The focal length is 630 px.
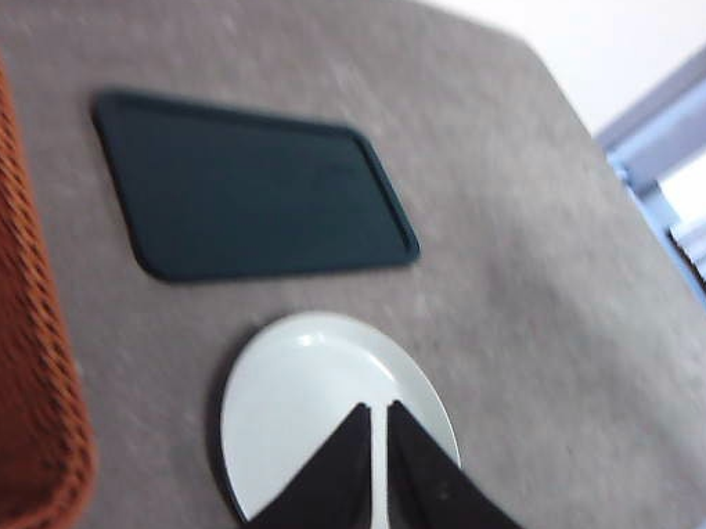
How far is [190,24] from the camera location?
1.902ft

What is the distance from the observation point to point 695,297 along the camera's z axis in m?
0.957

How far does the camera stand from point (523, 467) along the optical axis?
0.522 metres

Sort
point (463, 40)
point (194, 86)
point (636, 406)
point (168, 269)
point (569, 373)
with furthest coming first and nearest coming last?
point (463, 40)
point (636, 406)
point (569, 373)
point (194, 86)
point (168, 269)

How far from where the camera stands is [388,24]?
2.724ft

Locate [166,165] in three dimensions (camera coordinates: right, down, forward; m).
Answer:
(-0.136, -0.072, 0.467)

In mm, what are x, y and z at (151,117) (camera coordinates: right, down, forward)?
(-152, -111, 484)

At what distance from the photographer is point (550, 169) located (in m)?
0.888

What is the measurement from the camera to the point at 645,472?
0.624m

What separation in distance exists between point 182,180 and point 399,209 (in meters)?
0.220

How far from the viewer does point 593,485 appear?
562 millimetres

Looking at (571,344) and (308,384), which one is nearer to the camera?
(308,384)

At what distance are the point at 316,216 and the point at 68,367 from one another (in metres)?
0.279

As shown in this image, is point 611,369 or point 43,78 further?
point 611,369

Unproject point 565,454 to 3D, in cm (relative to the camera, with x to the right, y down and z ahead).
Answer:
(19.3, 17.3, 56.3)

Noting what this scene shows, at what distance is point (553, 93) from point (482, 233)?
19.79 inches

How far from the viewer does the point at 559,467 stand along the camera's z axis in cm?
54.9

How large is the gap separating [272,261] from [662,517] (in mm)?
455

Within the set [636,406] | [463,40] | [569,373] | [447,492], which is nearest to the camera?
[447,492]

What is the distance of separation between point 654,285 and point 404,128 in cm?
45.2

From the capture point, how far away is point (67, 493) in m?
0.257

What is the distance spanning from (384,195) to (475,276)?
125 millimetres
